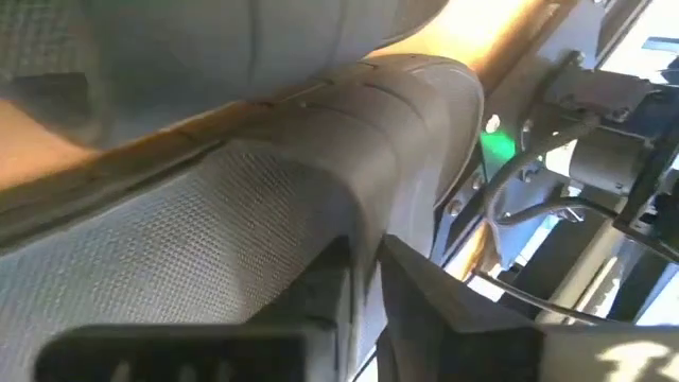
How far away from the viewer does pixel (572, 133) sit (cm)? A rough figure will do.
19 cm from the camera.

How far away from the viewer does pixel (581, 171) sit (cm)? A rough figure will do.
20 cm from the camera.

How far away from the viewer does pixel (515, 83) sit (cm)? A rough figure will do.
18 cm from the camera.

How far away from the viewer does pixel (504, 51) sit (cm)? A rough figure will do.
18 cm from the camera.

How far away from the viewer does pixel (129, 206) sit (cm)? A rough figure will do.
8 cm from the camera.

